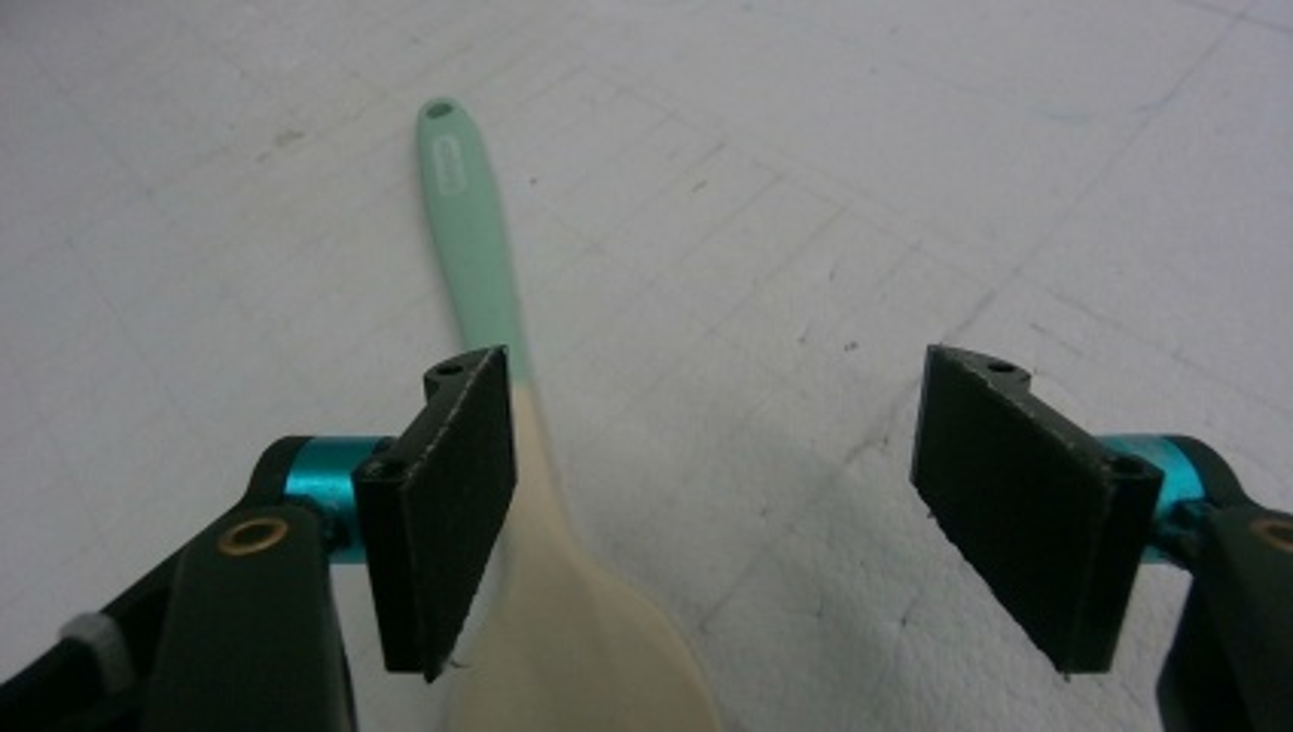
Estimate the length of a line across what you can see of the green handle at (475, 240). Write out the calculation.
Actual size ≈ 1.8 cm
Opposite edges: (437, 248), (505, 234)
Apparent size = √((505 - 437)² + (248 - 234)²) = 69 px
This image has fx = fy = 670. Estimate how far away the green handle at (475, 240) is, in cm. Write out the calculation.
Depth = focal length · actual size / apparent size = 670 · 1.8 / 69 = 17.5 cm
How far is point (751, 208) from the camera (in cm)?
16.6
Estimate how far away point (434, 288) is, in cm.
16.1
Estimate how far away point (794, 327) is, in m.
0.145
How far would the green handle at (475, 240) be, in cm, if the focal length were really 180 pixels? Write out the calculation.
Depth = focal length · actual size / apparent size = 180 · 1.8 / 69 = 4.7 cm
